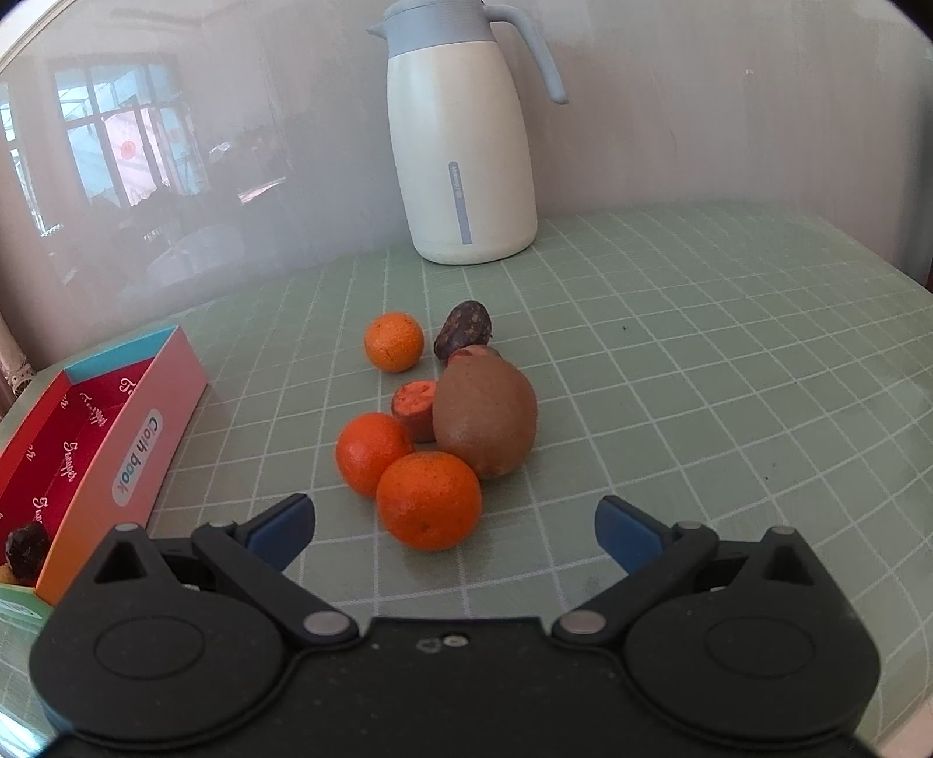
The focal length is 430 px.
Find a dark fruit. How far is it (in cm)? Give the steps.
Pixel: (463, 328)
Endpoints: (434, 344), (489, 316)
Apparent span = √((489 - 434)² + (344 - 316)²) = 62 px
True span ≈ 4.0 cm
Depth = focal length × true span / apparent span = 430 × 4.0 / 62 = 27.7 cm
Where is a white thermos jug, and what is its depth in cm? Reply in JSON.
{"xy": [463, 140], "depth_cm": 32.4}
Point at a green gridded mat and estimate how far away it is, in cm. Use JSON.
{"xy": [700, 379], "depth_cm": 23.1}
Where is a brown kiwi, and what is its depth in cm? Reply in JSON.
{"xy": [484, 416], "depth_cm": 18.5}
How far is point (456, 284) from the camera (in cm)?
37.2
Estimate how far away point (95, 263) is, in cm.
44.9
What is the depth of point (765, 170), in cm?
44.5
